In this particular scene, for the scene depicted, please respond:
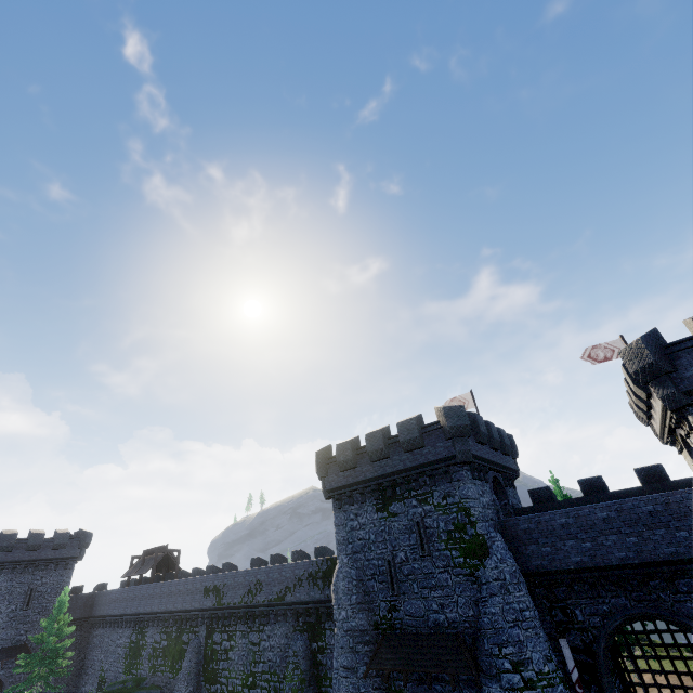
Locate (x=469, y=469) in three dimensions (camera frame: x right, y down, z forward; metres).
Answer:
(7.01, 7.01, 19.77)

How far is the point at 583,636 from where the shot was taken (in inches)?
647

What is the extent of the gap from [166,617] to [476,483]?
35.4m

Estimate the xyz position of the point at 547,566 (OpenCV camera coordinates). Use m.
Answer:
(10.30, 11.30, 17.77)

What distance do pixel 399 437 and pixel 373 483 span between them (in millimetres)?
3508

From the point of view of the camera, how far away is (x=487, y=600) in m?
16.4

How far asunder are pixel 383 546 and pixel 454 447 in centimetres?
736

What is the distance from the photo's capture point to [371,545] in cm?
2109

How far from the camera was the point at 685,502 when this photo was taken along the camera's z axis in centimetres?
1555

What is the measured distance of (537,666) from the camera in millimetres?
14547

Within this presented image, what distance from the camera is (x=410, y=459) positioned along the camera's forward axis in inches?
825

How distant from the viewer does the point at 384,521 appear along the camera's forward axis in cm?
2111

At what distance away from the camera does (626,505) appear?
16.7 m

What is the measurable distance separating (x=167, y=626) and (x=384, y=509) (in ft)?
98.2

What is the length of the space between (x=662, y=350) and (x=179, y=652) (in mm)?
44501

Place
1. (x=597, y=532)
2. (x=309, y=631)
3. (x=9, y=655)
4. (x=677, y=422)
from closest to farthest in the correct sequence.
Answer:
(x=677, y=422) → (x=597, y=532) → (x=309, y=631) → (x=9, y=655)

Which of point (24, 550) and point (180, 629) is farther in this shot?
point (24, 550)

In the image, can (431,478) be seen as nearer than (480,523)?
No

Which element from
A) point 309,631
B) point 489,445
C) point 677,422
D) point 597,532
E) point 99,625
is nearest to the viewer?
point 677,422

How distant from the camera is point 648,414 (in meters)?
20.5

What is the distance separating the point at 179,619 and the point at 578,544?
3650 centimetres

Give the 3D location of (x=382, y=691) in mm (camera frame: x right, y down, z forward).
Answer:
(1876, 17838, 17922)

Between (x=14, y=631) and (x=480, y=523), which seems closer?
(x=480, y=523)
